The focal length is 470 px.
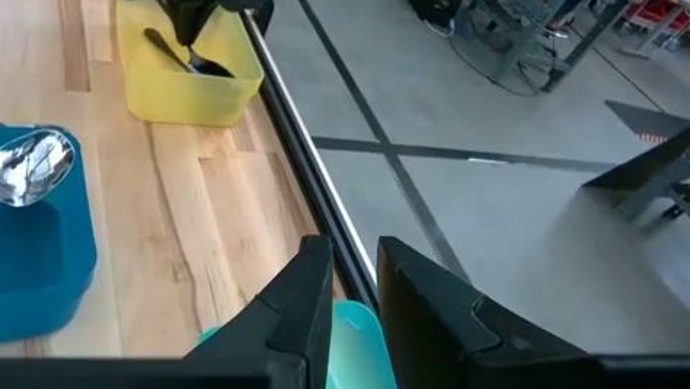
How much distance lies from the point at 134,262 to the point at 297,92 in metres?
1.877

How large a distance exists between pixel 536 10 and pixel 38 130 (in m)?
3.177

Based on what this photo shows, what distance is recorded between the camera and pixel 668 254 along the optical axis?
8.616ft

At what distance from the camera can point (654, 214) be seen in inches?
113.10

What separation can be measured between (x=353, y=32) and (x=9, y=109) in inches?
103.46

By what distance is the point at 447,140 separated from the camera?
2.431 metres

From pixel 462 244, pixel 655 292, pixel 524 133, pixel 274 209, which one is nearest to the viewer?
pixel 274 209

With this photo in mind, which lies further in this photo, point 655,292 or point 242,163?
point 655,292

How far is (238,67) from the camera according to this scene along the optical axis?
0.512 meters

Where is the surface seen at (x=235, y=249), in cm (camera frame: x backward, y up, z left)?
(-39.4, -4.6, 9.2)

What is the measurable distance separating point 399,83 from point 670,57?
450.2 cm

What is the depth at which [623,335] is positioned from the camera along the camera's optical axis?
1.992 m

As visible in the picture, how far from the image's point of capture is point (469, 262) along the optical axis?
6.157ft

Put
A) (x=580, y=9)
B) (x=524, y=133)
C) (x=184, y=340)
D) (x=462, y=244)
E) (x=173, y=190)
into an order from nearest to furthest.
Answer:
(x=184, y=340) < (x=173, y=190) < (x=462, y=244) < (x=524, y=133) < (x=580, y=9)

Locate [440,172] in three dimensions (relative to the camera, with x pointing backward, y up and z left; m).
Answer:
(-2.207, 0.102, -0.435)

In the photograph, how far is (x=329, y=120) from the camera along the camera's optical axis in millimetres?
2106

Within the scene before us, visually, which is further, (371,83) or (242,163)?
(371,83)

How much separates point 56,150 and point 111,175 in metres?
0.089

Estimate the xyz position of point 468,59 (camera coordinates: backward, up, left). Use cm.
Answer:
(-330.1, 93.8, -84.6)

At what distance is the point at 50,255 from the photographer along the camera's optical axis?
319 millimetres

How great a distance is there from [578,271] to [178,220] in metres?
2.148

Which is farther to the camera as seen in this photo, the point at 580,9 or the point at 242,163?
the point at 580,9

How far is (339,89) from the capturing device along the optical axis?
91.83 inches
